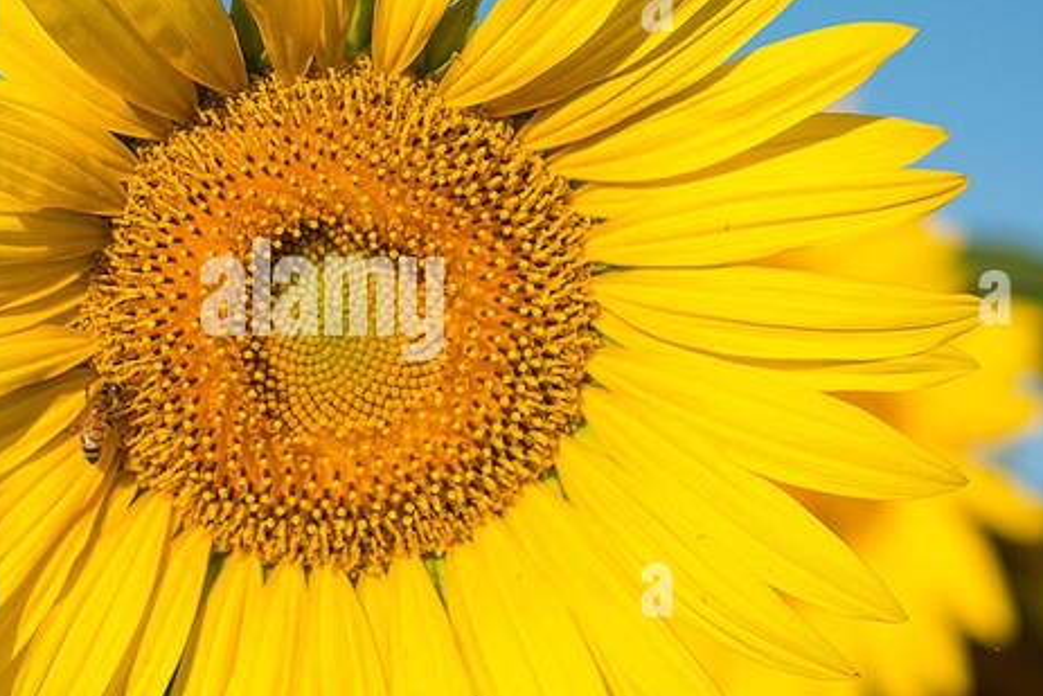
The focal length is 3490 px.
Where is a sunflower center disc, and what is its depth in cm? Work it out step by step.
Position in the image: (341, 318)
Edge pixels: (122, 438), (566, 199)
Size in pixels = √((566 − 122)² + (438 − 199)²) = 504 px
Actual size ≈ 8.6 cm
Distance from the camera = focal length × actual size ÷ size in pixels = 3490 × 8.6 ÷ 504 = 59.6 cm
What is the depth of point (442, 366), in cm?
60.1
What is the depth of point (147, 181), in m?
0.582
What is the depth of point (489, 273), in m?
0.602
